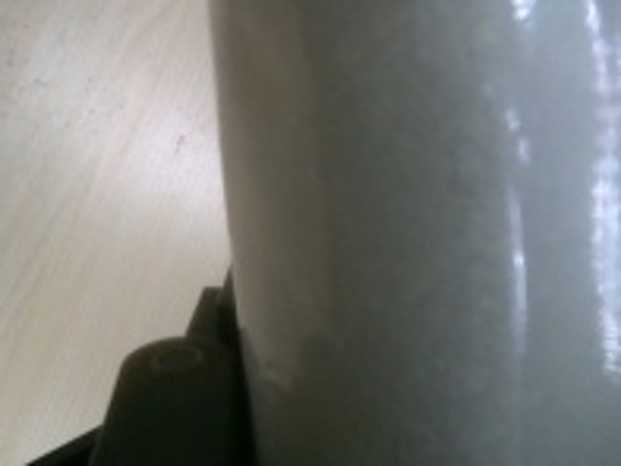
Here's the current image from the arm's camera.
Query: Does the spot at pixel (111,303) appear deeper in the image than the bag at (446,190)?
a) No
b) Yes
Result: b
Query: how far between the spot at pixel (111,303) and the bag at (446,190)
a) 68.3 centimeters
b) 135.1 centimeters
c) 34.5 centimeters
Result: c
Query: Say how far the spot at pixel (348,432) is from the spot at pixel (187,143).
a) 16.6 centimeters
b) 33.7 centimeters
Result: b
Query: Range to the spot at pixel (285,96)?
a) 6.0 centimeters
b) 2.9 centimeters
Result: a
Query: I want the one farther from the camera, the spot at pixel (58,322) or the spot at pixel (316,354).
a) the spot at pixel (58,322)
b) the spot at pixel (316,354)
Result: a
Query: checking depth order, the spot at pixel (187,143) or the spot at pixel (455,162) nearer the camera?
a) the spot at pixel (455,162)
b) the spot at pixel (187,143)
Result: a
